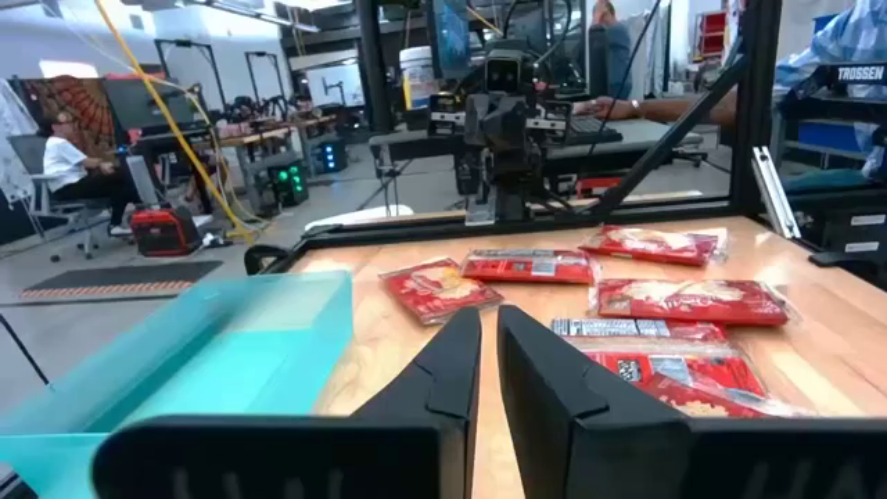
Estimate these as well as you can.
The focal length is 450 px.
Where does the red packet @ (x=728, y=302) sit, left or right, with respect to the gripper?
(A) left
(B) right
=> (B)
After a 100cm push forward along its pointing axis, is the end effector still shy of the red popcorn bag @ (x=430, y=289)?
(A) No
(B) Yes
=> (A)
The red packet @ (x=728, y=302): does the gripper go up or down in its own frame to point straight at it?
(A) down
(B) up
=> (A)
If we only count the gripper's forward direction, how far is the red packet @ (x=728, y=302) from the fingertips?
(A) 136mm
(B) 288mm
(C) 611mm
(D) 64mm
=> (B)
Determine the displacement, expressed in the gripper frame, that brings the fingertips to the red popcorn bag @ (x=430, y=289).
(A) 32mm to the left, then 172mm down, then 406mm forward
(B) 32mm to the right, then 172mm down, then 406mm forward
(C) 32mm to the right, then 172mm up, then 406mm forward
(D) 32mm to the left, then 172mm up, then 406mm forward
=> (A)
